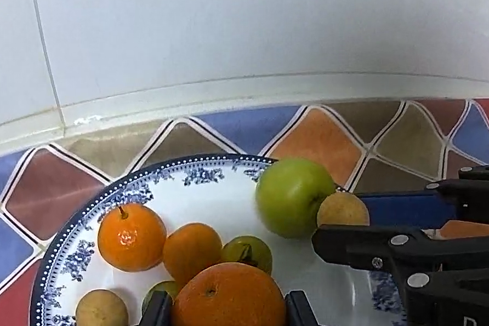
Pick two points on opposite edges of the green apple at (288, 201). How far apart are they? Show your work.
Physical size ≈ 4.8 cm
Edges: (272, 232), (310, 160)
Size in the image = √((310 − 272)² + (232 − 160)²) = 81 px
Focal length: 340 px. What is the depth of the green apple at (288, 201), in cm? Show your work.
Distance from the camera = focal length × physical size ÷ size in the image = 340 × 4.8 ÷ 81 = 20.1 cm
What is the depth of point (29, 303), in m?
0.16
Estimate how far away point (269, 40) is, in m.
0.24
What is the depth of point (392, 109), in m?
0.28
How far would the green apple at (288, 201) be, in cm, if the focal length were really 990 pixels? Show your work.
Distance from the camera = focal length × physical size ÷ size in the image = 990 × 4.8 ÷ 81 = 58.7 cm
